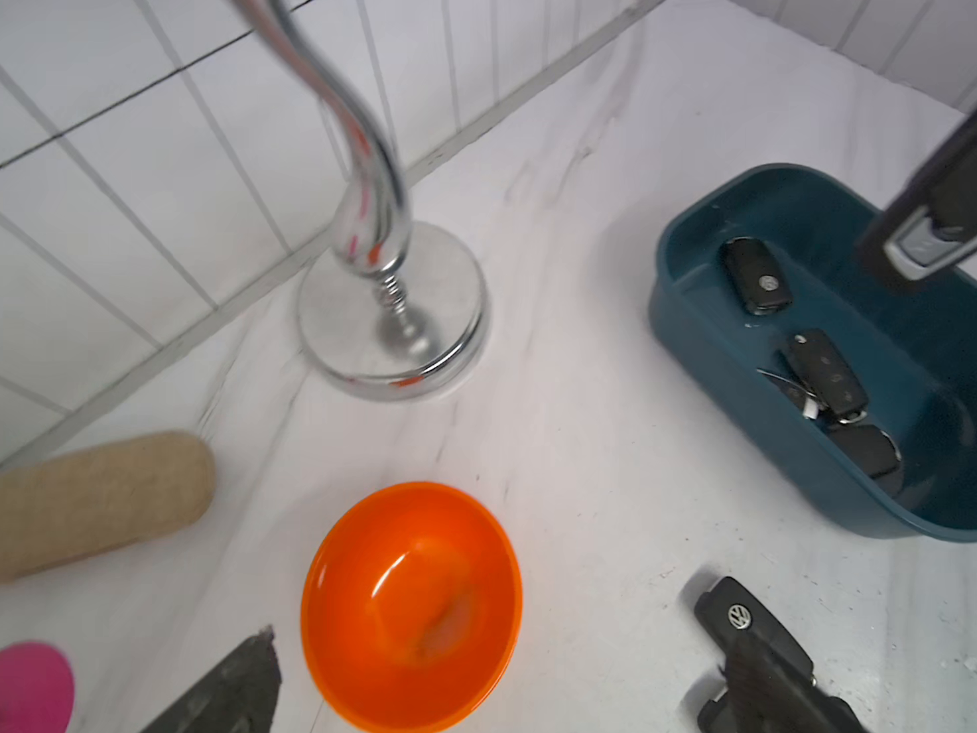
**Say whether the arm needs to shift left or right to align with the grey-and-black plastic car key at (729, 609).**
right

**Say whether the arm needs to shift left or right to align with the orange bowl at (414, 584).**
left

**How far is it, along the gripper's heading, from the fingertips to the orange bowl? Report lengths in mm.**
about 128 millimeters

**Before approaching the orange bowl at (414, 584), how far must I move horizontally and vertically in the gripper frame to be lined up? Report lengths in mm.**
left: 43 millimeters, down: 124 millimeters

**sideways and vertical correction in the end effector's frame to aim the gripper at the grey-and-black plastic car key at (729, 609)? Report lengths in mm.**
right: 137 millimeters, down: 127 millimeters

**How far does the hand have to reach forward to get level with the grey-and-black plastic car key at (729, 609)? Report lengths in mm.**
about 113 millimeters

